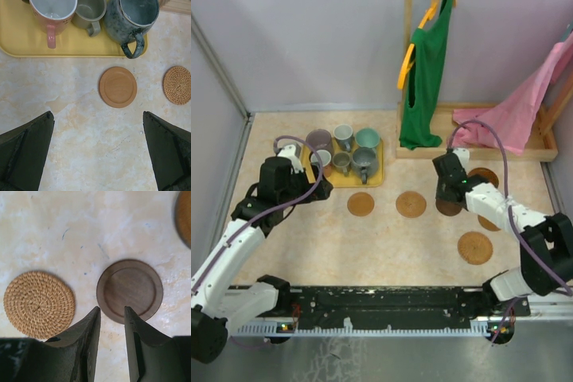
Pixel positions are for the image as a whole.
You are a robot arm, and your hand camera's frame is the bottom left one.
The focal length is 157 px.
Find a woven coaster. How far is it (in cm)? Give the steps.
Pixel: (39, 304)
Edge pixels: (6, 288), (71, 321)
Apparent size = sqrt((71 - 6)^2 + (321 - 288)^2) = 73 px
Physical size ≈ 10.0 cm
Depth = focal length * physical size / apparent size = 157 * 10.0 / 73 = 21.5 cm
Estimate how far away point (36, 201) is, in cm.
19.8
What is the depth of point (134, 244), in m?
0.204
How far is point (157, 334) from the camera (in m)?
0.082
